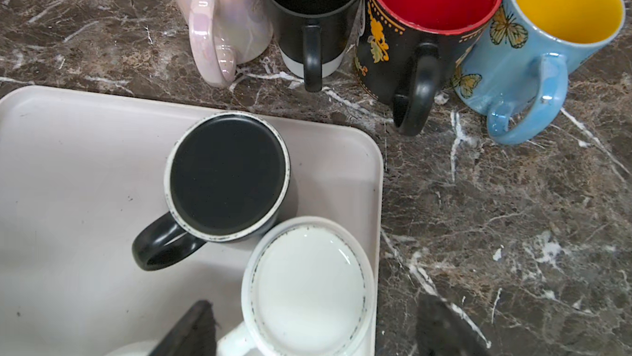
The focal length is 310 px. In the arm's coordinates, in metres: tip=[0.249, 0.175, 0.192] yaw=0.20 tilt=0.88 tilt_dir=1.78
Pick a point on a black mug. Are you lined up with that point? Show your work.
Black mug: pixel (226, 181)
Going straight down, the gripper lands at: (317, 297)
Error right in the image ≈ -0.056 m
Error up in the image ≈ 0.062 m
Image right, in the arm's axes = (cos(yaw), sin(yaw)) = (cos(0.20), sin(0.20)) = (0.980, 0.199)
Image up, in the arm's axes = (-sin(yaw), cos(yaw)) = (-0.199, 0.980)
Move = error right × image right + error up × image up = -0.056 × (0.980, 0.199) + 0.062 × (-0.199, 0.980) = (-0.067, 0.050) m
Target = tip + move = (0.249, 0.175) + (-0.067, 0.050) = (0.182, 0.225) m
Distance to move = √((-0.067)² + 0.050²) = 0.084 m
Lined up (within 0.02 m)? 0.084 ≥ 0.02, so no
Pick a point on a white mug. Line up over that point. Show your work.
White mug: pixel (306, 292)
Going straight down, the gripper lands at: (317, 297)
Error right in the image ≈ -0.006 m
Error up in the image ≈ 0.002 m
Image right, in the arm's axes = (cos(yaw), sin(yaw)) = (cos(0.20), sin(0.20)) = (0.980, 0.199)
Image up, in the arm's axes = (-sin(yaw), cos(yaw)) = (-0.199, 0.980)
Move = error right × image right + error up × image up = -0.006 × (0.980, 0.199) + 0.002 × (-0.199, 0.980) = (-0.006, 0.001) m
Target = tip + move = (0.249, 0.175) + (-0.006, 0.001) = (0.243, 0.176) m
Distance to move = √((-0.006)² + 0.001²) = 0.006 m
Lined up to begin with (within 0.02 m)? 0.006 < 0.02, so yes
